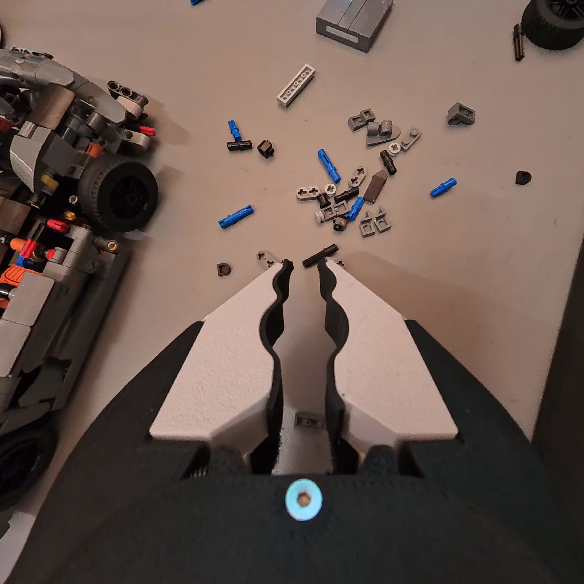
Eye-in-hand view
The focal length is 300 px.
### Checking: how far is the spot at pixel (457, 179) from my camera right now, in mm? Just the number.
186

### Say the depth of the spot at pixel (88, 331). [mm] Just the number.
180

### Which is at less depth: the spot at pixel (169, 66) or the spot at pixel (422, 207)?
spot at pixel (422, 207)

### The spot at pixel (75, 366) is how far from the camera, in mm? Just the number.
180

### In three-dimensional space, how far apart are the spot at pixel (88, 331) and the spot at pixel (24, 530), in mm? Just the number.
119

